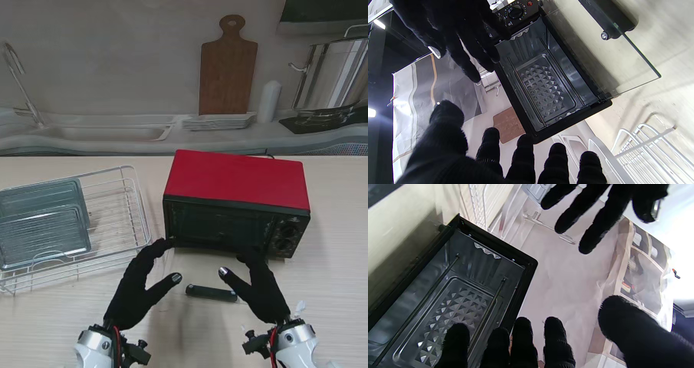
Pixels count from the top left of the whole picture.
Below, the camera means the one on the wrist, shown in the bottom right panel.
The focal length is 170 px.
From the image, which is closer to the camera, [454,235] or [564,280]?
[454,235]

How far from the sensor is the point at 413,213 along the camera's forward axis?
22.4 centimetres

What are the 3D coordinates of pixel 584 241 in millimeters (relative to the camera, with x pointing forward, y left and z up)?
(196, -62, 39)

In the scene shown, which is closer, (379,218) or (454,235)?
(379,218)

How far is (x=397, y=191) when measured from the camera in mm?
183

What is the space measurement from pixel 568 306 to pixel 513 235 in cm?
39.8

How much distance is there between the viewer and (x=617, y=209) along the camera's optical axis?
172 millimetres

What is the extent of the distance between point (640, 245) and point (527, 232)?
0.657 m

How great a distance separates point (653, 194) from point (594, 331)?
68.1 cm

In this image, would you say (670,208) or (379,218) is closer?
(379,218)

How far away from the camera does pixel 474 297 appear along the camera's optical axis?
40.9cm

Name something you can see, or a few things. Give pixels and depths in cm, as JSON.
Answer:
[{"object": "oven floor", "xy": [451, 310], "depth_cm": 38.1}]

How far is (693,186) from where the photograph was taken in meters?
0.823

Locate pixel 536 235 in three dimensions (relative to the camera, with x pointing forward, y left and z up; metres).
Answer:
(0.811, -0.026, 0.192)

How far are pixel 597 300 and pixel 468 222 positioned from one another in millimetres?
677

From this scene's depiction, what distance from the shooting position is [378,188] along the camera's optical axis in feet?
0.445

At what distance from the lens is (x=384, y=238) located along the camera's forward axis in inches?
7.75

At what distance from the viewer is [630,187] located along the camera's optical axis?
0.165m
